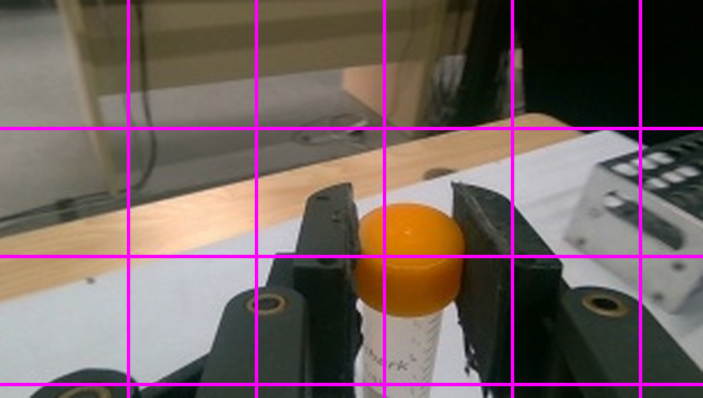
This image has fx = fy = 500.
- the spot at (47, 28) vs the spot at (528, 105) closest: The spot at (528, 105)
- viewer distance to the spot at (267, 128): 2.05 m
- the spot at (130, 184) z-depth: 1.62 m
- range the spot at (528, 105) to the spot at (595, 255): 1.24 m
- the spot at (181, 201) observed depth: 0.46 m
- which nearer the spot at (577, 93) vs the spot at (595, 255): The spot at (595, 255)
